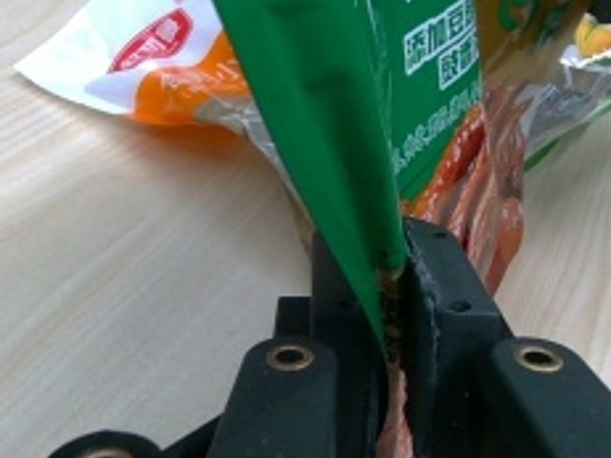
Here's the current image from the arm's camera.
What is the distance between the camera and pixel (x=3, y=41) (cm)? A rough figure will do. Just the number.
28
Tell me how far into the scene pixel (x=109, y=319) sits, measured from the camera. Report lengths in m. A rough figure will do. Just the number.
0.19
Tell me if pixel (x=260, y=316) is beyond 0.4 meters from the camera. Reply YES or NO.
NO
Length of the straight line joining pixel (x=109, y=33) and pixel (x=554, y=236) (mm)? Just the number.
217
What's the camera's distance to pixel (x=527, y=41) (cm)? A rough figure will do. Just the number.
14
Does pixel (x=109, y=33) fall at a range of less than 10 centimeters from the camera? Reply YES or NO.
NO
